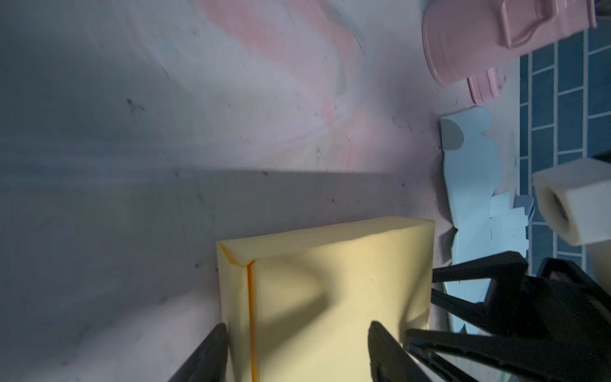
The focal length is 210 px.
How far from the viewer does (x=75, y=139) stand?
91mm

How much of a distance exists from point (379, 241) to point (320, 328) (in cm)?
5.7

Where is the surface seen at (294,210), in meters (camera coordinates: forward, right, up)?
(0.153, -0.002, -0.001)

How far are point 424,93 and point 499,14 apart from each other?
0.252ft

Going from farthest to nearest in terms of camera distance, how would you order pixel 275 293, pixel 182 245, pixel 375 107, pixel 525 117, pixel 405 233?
pixel 525 117
pixel 375 107
pixel 405 233
pixel 182 245
pixel 275 293

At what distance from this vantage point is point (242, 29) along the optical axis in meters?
0.131

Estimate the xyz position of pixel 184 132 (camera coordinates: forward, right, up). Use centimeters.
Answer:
(11.4, -6.0, 3.8)

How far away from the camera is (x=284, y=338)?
0.300 feet

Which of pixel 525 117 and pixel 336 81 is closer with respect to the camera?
pixel 336 81

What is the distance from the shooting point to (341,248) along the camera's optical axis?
0.110 m

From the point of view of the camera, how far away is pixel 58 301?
0.289ft

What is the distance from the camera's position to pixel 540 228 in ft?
1.751

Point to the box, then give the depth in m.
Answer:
(330, 298), 0.106 m

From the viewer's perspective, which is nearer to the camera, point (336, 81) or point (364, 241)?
point (364, 241)

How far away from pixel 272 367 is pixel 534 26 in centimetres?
32.4

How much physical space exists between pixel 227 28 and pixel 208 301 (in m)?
0.148

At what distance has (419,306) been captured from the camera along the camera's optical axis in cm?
15.6

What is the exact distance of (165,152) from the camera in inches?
4.30
